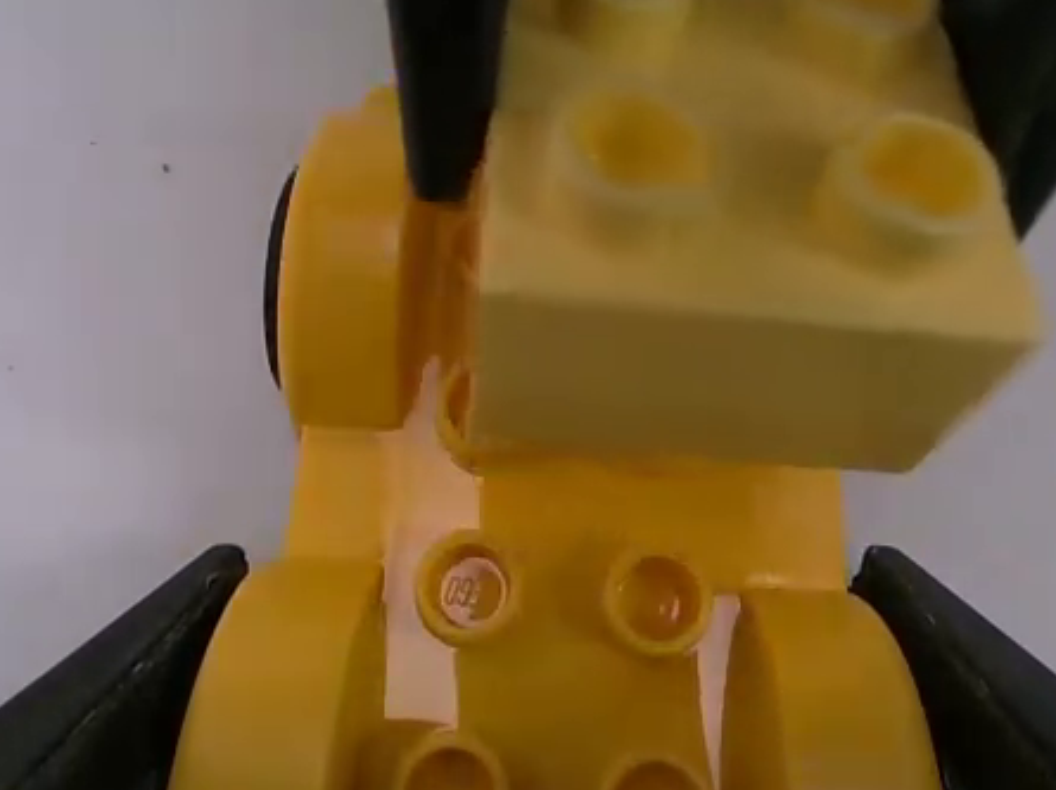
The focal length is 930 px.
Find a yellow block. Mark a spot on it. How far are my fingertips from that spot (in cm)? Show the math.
Where the fingertips would meet: at (542, 603), depth: about 9.5 cm
Yellow block: at (746, 247), depth: about 5.5 cm
Forward = object depth - fingertip depth = 5.5 - 9.5 = -4.0 cm
Right of the fingertips: about 1.2 cm
Down from the fingertips: about -3.6 cm
Straight-line distance = sqrt(forward^2 + right^2 + down^2) = sqrt((-4.0)^2 + 1.2^2 + (-3.6)^2) = 5.5 cm
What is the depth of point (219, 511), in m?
0.103
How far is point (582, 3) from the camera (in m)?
0.061
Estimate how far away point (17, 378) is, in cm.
10.9
